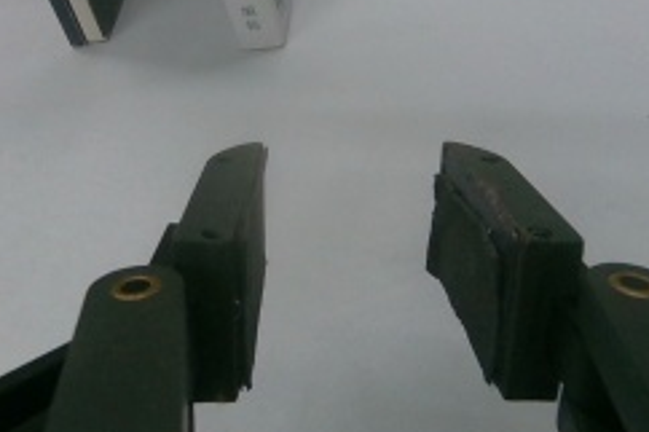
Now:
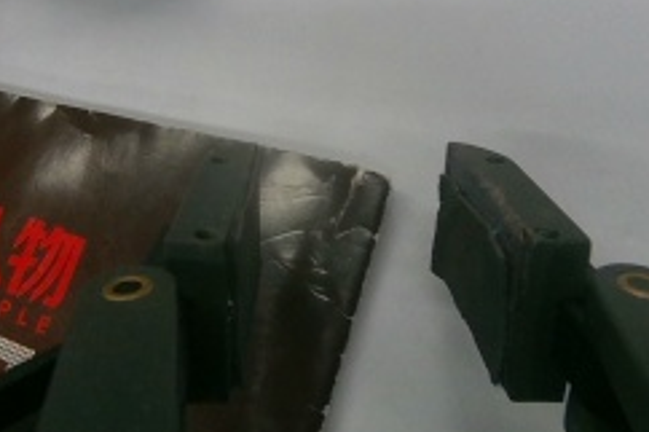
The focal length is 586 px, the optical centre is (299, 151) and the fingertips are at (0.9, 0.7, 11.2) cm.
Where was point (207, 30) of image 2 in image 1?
[263, 89]
